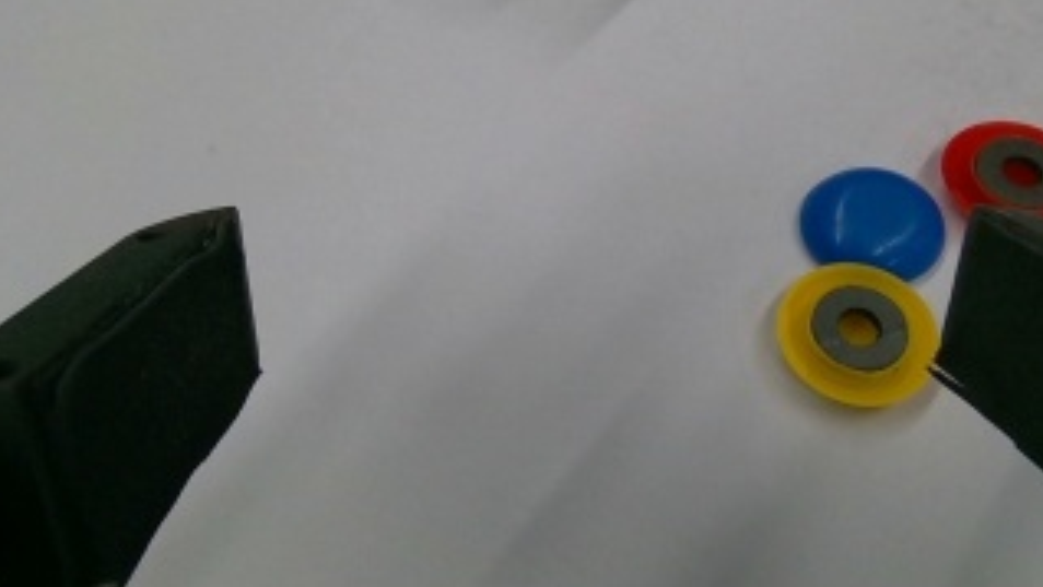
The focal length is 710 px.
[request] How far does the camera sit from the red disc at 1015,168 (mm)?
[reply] 148 mm
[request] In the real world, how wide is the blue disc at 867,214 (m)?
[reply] 0.029 m
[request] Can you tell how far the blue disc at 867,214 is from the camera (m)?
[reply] 0.150 m
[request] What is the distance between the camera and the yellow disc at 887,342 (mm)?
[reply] 134 mm
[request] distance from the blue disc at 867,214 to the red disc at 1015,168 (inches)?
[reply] 1.3 in
